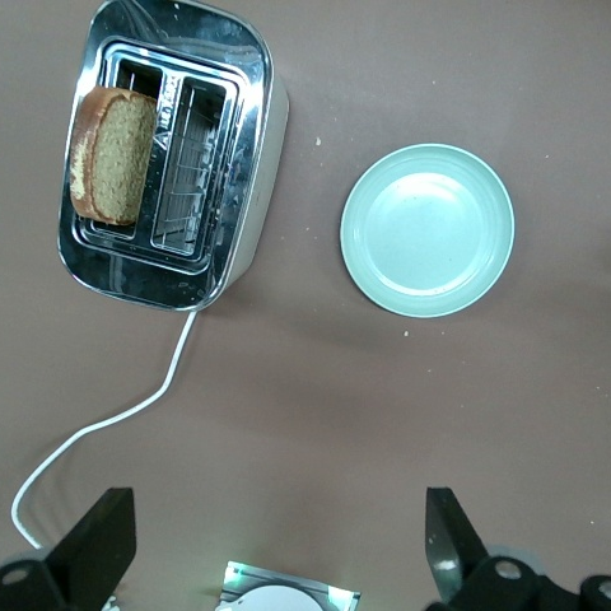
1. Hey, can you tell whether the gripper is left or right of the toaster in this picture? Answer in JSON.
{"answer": "right"}
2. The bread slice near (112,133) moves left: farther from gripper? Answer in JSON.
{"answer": true}
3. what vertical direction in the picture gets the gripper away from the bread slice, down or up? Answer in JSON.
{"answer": "down"}
